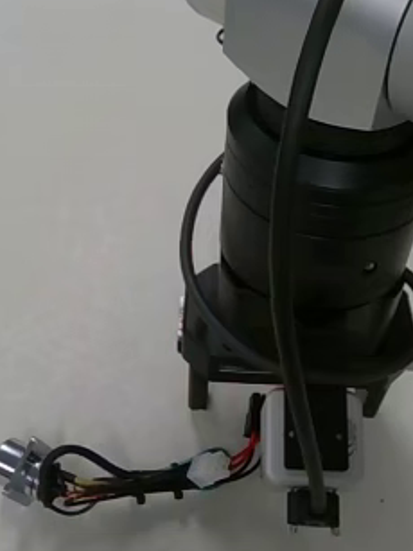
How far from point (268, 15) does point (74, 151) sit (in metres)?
0.345

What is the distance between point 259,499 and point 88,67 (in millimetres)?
407

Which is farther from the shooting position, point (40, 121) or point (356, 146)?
point (40, 121)

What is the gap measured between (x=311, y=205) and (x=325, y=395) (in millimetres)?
94

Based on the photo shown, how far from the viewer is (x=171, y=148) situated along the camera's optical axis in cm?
56.1

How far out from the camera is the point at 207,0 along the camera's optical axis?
0.259m

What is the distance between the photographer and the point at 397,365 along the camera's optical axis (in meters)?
0.312

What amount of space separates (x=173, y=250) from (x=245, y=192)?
221 mm

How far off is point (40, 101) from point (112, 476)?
1.093ft

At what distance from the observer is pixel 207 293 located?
35.1cm

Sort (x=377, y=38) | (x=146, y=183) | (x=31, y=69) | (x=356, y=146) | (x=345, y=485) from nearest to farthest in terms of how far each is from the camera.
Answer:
(x=377, y=38)
(x=356, y=146)
(x=345, y=485)
(x=146, y=183)
(x=31, y=69)

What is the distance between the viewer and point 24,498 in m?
0.366

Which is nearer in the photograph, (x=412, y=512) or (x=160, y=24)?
(x=412, y=512)

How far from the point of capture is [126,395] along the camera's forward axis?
0.426 metres

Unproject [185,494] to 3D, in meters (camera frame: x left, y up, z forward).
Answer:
(0.012, -0.125, 0.397)

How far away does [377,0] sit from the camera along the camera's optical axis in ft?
0.689

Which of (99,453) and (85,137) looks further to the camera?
(85,137)

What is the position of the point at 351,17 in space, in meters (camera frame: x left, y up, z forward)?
(-0.044, 0.079, 0.216)

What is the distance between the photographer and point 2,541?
374 millimetres

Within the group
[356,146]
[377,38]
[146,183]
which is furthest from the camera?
[146,183]

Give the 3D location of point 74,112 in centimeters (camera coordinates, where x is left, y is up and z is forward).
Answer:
(10.9, 13.4, 58.6)

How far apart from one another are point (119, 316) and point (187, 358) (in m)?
0.114

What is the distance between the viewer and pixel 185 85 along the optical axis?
612 millimetres
